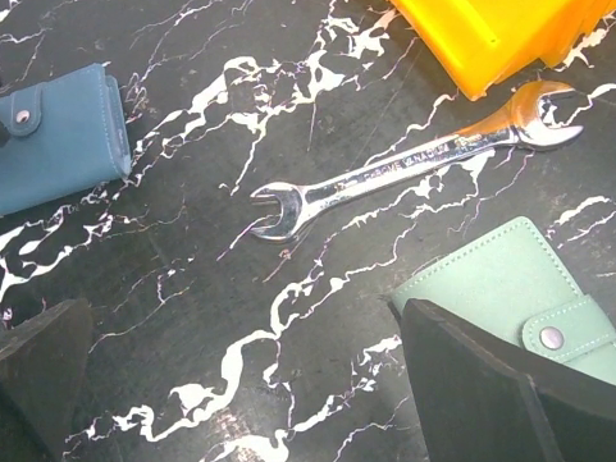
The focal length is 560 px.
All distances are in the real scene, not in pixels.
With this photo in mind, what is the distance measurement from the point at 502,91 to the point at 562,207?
0.072m

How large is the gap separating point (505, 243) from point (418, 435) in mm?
100

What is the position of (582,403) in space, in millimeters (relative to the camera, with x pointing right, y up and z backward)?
(36, -23, -78)

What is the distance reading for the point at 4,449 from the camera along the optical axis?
0.092 meters

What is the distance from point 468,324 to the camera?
12.3 centimetres

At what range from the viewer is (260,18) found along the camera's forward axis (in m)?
0.352

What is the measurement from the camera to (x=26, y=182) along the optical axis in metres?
0.310

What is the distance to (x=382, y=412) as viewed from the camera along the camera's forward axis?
0.275 meters

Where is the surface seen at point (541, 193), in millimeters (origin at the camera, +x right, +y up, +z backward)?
(118, 19, -297)

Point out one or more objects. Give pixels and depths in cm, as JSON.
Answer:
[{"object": "pouch", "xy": [528, 300], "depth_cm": 25.4}, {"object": "holder", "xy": [45, 140], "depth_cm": 31.6}, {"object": "wrench", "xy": [411, 164], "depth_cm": 30.8}]

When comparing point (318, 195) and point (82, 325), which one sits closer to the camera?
point (82, 325)

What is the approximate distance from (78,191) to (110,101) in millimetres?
59

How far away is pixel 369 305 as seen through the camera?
29.1 cm

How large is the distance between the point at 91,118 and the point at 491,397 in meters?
0.287

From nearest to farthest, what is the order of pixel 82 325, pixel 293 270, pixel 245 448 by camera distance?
pixel 82 325 < pixel 245 448 < pixel 293 270

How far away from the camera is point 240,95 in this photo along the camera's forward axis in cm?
33.7

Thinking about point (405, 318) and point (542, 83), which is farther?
point (542, 83)

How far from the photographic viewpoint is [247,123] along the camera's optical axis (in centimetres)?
33.1
